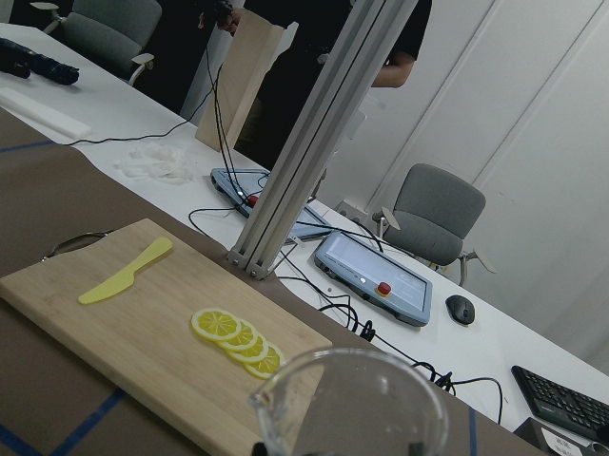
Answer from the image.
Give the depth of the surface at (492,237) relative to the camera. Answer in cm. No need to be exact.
247
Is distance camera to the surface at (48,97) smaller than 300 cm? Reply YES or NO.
YES.
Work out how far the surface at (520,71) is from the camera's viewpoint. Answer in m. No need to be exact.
2.16
